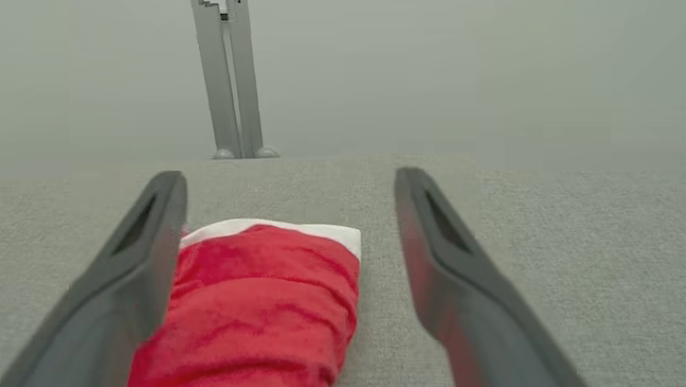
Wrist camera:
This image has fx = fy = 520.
- When you look at this picture and think about how far things are from the camera, which would you say is nearer, the spot at (264, 322) or the spot at (38, 55)?
= spot at (264, 322)
- For this photo, is the spot at (106, 126) or the spot at (159, 250) closer to the camera?
= spot at (159, 250)
- The spot at (554, 260) is less than 500 mm from camera, true? Yes or no?
= yes
